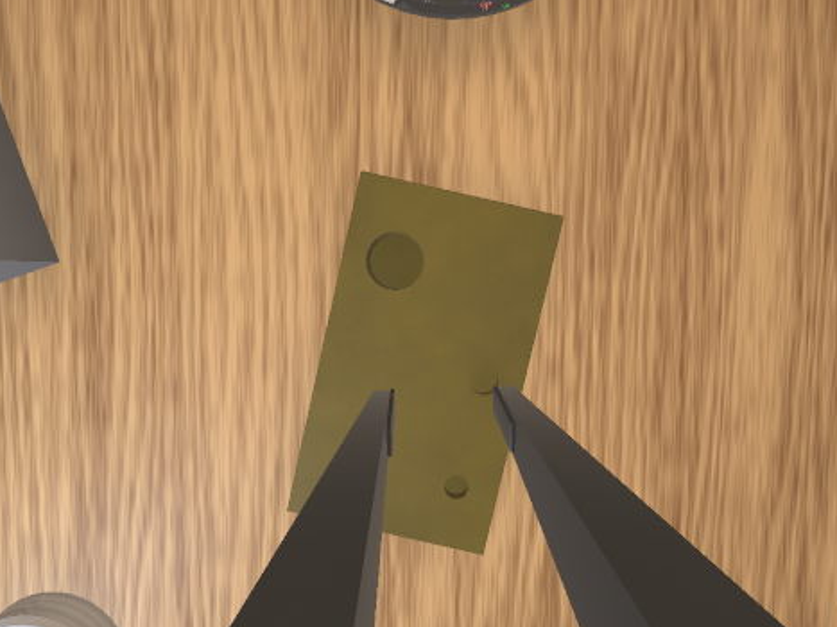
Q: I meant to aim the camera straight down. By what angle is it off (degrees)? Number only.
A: 6
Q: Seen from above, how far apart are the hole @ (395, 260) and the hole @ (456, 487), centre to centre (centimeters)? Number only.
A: 13
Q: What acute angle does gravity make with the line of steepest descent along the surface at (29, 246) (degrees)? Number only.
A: 0
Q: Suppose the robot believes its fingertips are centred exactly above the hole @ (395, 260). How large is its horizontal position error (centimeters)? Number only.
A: 6
